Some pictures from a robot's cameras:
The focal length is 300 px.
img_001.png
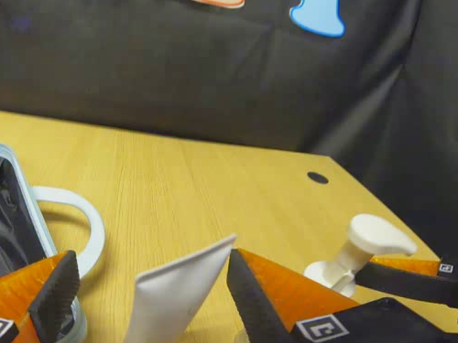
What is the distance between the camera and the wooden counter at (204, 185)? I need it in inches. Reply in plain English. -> Seen from the camera, the wooden counter at (204, 185) lies at a depth of 19.5 in.
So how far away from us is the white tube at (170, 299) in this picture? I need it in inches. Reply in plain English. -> The white tube at (170, 299) is at a depth of 5.3 in.
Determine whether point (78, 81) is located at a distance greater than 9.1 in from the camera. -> Yes.
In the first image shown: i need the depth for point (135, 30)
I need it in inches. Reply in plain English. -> The depth of point (135, 30) is 19.0 in.
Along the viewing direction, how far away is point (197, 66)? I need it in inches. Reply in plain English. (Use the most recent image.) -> The estimated depth of point (197, 66) from the camera is 22.2 in.
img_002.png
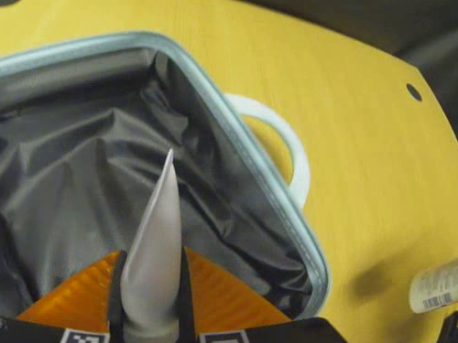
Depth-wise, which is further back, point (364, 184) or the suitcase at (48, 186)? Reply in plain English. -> Seen from the camera, of point (364, 184) and the suitcase at (48, 186) the further one is point (364, 184).
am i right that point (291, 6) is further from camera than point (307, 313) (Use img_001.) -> Yes.
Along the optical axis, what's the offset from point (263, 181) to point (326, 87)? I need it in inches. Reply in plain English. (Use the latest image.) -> From the camera, point (326, 87) is more distant than point (263, 181) by 9.1 in.
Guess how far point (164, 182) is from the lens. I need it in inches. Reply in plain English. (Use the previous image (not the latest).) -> The z-distance from the camera to point (164, 182) is 18.3 in.
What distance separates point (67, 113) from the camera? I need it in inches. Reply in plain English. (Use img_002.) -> Along the camera's viewing axis, point (67, 113) is 9.8 in out.
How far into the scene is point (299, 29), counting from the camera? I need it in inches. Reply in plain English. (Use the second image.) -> Relative to the camera, point (299, 29) sits at a depth of 20.1 in.
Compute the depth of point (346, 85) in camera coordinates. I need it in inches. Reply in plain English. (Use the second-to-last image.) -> Along the camera's viewing axis, point (346, 85) is 27.8 in out.
